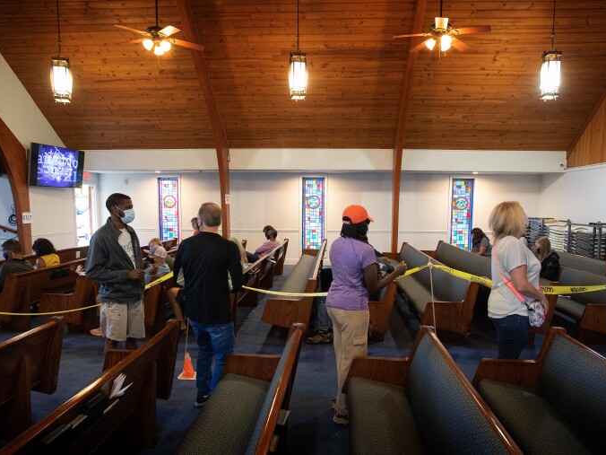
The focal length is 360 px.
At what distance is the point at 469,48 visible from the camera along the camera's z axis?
561 centimetres

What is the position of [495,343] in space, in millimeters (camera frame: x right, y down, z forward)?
(2153, 1291, 3869)

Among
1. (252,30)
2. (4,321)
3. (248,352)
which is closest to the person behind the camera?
(248,352)

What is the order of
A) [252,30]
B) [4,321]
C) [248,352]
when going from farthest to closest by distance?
[252,30] → [4,321] → [248,352]

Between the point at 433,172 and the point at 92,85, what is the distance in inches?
287

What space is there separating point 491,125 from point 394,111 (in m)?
1.97

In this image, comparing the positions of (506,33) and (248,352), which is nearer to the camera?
(248,352)

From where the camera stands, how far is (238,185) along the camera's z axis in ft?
30.6

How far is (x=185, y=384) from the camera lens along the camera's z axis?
3143 mm

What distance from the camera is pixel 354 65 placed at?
612 centimetres

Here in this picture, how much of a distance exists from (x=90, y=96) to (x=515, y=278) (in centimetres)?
779

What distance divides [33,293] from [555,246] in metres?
8.85

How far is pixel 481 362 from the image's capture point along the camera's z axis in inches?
82.1

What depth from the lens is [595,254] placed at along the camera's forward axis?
5.65m

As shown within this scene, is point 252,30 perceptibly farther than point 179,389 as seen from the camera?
Yes

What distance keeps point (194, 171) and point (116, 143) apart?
1762 millimetres

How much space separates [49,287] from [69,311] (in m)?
1.09

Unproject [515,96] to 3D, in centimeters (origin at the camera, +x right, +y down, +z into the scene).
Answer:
(386, -237, 623)

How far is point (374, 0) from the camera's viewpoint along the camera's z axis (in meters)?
5.26

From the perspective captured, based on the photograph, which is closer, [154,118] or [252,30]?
[252,30]

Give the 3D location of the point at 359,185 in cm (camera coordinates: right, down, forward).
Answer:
(143, -105, 899)

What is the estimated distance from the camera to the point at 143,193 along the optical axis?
9.77 m

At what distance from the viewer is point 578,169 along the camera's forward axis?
6.88 meters
